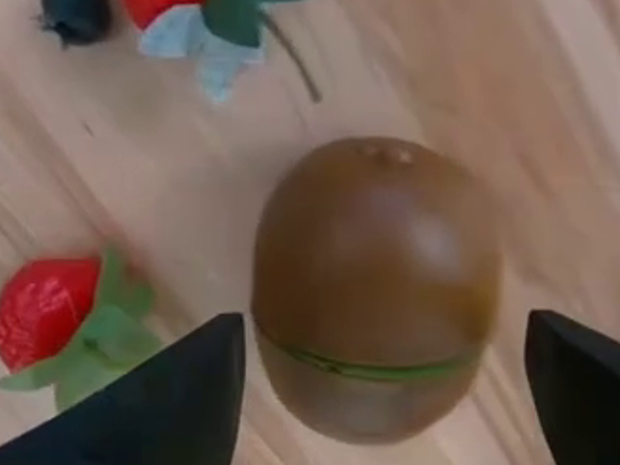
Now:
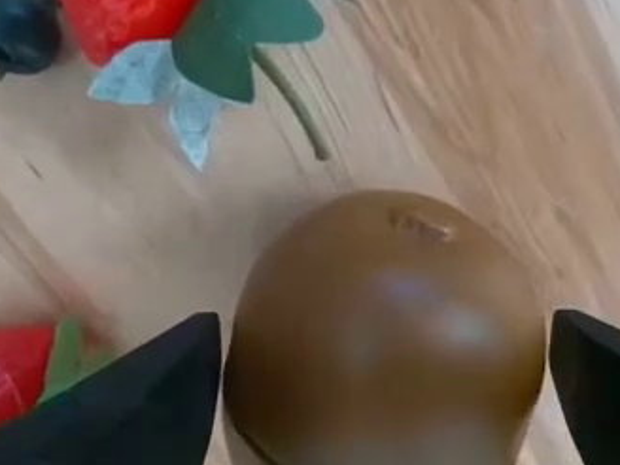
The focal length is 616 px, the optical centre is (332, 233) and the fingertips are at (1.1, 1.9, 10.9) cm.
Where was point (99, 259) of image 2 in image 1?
[137, 202]
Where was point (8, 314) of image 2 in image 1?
[61, 253]
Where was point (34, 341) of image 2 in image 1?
[84, 269]
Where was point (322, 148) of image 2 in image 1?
[316, 90]
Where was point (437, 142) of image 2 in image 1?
[412, 94]
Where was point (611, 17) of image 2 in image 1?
out of view
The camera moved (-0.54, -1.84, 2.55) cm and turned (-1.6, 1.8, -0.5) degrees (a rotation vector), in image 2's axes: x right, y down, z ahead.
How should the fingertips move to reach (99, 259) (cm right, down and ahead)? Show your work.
In image 1: (137, 202)
Lens distortion: small
Without the rotation = (137, 202) rotated by (1.6, -1.8, 0.5) degrees = (115, 182)
Disparity in y = 182 − 259 = -77 px
Pixels from centre = 182 − 233 = -51 px
Depth = (focal length × move down − pixels from centre × move ahead) / disparity = (616 × (-1.84) − (-51) × 2.55) / (-77) = (-1133.44 − (-130.05)) / (-77) = -1003.39 / (-77) = 13.0 cm
Right of the camera = (x − centre x) × depth / focal length = (99 − 332) × 13.0 / 616 = -4.9 cm
Down from the camera = (y − centre y) × depth / focal length = (259 − 233) × 13.0 / 616 = 0.5 cm
Offset = (right, down, depth) − fingertips = (-4.9, 0.5, 13.0) − (1.1, 1.9, 10.9) = (-6.0, -1.4, 2.1) cm
Between the fingers? no
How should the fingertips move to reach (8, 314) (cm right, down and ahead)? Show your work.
In image 1: (61, 253)
Lens distortion: small
Without the rotation = (61, 253) rotated by (1.6, -1.8, 0.5) degrees = (38, 233)
Disparity in y = 233 − 314 = -81 px
Pixels from centre = 233 − 233 = 0 px
Depth = (focal length × move down − pixels from centre × move ahead) / disparity = (616 × (-1.84) − 0 × 2.55) / (-81) = (-1133.44 − 0) / (-81) = -1133.44 / (-81) = 14.0 cm
Right of the camera = (x − centre x) × depth / focal length = (8 − 332) × 14.0 / 616 = -7.4 cm
Down from the camera = (y − centre y) × depth / focal length = (314 − 233) × 14.0 / 616 = 1.8 cm
Offset = (right, down, depth) − fingertips = (-7.4, 1.8, 14.0) − (1.1, 1.9, 10.9) = (-8.5, -0.1, 3.1) cm
Between the fingers? no
